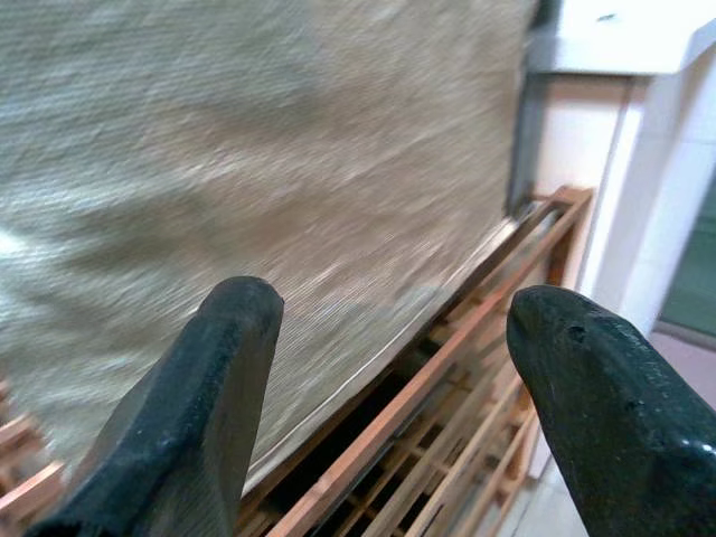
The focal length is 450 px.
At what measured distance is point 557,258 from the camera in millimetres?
566

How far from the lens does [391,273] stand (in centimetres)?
24.5

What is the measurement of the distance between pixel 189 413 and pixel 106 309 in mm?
94

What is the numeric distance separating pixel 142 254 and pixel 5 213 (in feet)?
0.112

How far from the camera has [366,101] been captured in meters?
0.190

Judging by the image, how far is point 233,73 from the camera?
0.139 meters

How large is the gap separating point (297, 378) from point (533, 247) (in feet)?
1.057

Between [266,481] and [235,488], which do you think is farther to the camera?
[266,481]

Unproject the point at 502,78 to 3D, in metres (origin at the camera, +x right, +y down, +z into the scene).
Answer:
(0.093, -0.117, 0.289)

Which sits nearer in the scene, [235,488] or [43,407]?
[235,488]

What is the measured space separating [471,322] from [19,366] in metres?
0.277

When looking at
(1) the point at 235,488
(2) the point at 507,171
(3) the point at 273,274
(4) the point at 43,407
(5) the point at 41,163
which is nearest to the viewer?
(1) the point at 235,488

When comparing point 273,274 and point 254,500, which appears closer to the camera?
point 273,274

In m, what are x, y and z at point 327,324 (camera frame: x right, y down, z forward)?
(-0.015, 0.030, 0.212)

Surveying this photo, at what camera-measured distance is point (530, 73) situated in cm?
33.6

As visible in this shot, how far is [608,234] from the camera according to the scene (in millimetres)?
553

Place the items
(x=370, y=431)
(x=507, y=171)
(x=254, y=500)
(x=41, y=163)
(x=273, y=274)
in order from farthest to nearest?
1. (x=507, y=171)
2. (x=370, y=431)
3. (x=254, y=500)
4. (x=273, y=274)
5. (x=41, y=163)

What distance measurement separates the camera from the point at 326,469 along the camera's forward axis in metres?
0.247

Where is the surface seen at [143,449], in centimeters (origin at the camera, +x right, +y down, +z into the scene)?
(-2.6, 2.2, 5.3)

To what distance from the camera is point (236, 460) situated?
0.074 m

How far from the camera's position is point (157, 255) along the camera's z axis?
138 millimetres

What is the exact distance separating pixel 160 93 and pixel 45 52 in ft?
0.088

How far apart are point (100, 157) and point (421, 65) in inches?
5.99
